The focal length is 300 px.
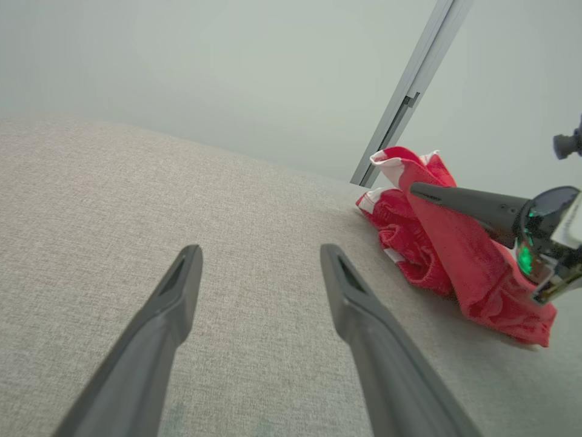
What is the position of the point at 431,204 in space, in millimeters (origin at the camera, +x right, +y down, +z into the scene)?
(121, -11, 264)

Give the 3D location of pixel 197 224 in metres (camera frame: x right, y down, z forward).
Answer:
(-0.086, 0.005, 0.266)

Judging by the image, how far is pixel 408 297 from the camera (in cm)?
27.4

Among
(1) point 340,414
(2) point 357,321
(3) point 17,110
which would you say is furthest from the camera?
(3) point 17,110

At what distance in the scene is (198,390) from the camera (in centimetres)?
15.7

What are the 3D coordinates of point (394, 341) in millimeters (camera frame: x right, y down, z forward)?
(24, 28, 68)

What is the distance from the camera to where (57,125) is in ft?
1.191

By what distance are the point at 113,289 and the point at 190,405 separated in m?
0.092

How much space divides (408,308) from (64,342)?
0.257 m

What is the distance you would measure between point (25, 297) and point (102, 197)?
0.117m

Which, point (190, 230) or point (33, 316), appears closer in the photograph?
point (33, 316)

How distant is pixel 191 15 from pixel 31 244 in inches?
24.94

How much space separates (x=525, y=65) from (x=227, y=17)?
27.40 inches

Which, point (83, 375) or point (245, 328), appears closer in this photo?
point (83, 375)

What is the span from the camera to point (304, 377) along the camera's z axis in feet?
0.603

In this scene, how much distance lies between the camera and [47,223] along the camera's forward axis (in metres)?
0.213

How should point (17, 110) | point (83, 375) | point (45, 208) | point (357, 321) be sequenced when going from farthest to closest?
point (17, 110), point (45, 208), point (83, 375), point (357, 321)

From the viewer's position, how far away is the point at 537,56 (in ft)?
2.339

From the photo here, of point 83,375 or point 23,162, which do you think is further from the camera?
point 23,162

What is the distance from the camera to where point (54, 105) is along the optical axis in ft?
2.290

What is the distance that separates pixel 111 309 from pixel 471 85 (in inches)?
34.37

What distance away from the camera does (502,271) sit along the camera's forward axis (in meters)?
0.246

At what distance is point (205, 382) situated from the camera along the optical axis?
6.37 inches
